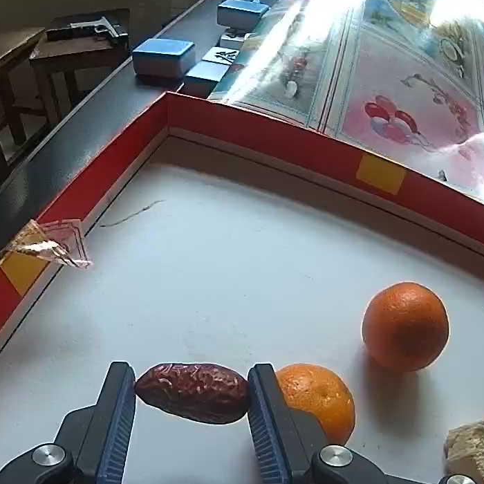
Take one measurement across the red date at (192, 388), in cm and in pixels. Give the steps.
Physical size: about 1.6 cm
Endpoints: (192, 364), (192, 419)
Size in pixels = 419 - 364 = 55 px
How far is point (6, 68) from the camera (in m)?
1.010
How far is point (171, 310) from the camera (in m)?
0.173
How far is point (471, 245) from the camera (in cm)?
19.8
